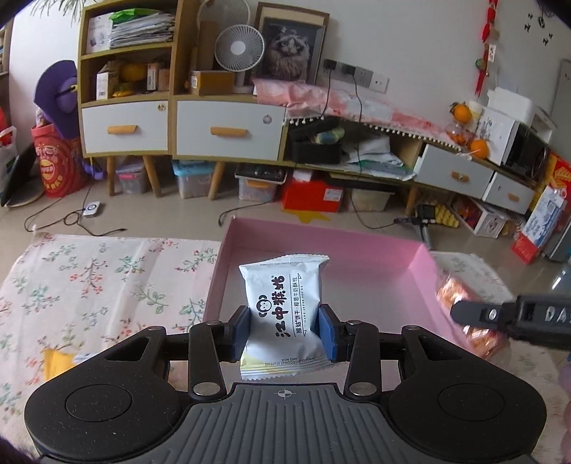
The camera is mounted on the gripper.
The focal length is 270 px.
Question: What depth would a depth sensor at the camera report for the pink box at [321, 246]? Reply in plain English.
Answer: It's about 12.7 in away.

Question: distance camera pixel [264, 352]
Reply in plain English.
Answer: Its depth is about 5.2 in.

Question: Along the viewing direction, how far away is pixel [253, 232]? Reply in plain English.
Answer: It's roughly 12.1 in from the lens.

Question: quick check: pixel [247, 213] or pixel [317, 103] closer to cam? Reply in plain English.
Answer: It looks like pixel [317, 103] is nearer.

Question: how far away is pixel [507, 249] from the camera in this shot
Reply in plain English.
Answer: Somewhere near 46.5 in.

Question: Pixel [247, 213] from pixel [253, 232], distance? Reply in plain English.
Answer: Roughly 27.4 in in a straight line.

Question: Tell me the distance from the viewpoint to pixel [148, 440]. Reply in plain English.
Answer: Somewhere near 1.5 in.

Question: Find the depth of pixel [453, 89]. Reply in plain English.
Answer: I'd estimate 38.6 in.

